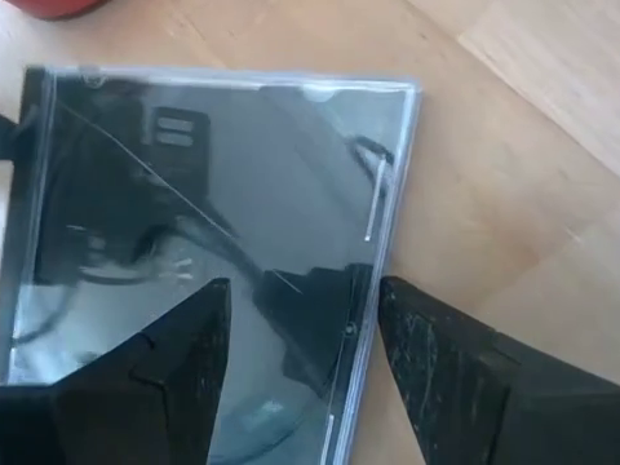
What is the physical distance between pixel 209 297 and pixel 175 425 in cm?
3.1

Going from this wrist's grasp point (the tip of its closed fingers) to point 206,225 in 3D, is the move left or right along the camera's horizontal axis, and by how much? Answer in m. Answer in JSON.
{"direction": "left", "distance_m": 0.032}

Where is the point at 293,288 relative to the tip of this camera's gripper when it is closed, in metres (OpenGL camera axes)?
(-0.005, 0.003, -0.007)

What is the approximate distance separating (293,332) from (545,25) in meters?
0.092

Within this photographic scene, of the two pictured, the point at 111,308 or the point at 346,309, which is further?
the point at 111,308

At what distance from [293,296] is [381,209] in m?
0.034

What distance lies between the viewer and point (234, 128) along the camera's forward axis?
124mm

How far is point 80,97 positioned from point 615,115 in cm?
15.9

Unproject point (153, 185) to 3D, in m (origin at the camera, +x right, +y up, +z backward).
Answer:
(-0.052, 0.016, -0.134)

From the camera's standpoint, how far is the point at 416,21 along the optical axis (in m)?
0.102

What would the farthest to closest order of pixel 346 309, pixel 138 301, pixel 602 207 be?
pixel 138 301
pixel 346 309
pixel 602 207

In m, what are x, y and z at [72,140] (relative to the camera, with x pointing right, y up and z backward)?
(-0.088, 0.034, -0.148)

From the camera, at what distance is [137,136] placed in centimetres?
13.7

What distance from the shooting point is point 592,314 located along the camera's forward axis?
0.089m

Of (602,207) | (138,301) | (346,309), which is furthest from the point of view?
(138,301)

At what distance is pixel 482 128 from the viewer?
97 mm

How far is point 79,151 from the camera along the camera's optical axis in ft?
0.480

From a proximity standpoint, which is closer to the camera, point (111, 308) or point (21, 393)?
point (21, 393)

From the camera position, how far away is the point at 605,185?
88mm

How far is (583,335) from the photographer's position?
3.52 inches

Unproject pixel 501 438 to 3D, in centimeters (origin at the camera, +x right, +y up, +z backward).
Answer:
(2.8, -3.1, -6.5)

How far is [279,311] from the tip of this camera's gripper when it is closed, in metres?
0.013

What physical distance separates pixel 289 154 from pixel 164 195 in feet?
0.149

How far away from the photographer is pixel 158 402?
2.16 inches

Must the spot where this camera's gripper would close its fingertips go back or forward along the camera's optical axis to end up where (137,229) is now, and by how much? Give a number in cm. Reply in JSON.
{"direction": "forward", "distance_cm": 2.6}

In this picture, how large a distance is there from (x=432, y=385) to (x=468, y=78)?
6.7 centimetres
